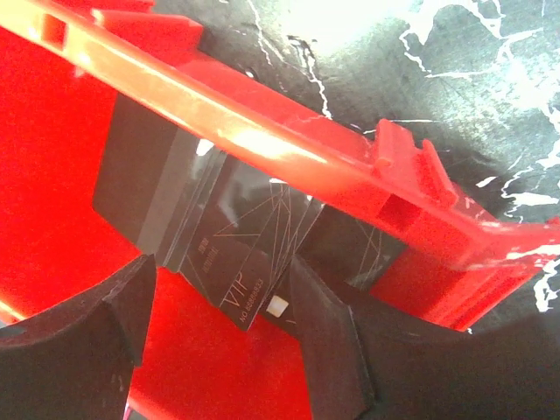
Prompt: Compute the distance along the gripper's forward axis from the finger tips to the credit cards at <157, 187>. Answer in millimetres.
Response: Approximately 43 millimetres.

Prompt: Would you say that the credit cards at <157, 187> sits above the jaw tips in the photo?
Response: Yes.

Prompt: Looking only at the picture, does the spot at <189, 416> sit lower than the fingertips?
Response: Yes.

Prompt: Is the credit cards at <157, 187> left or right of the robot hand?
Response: Left.

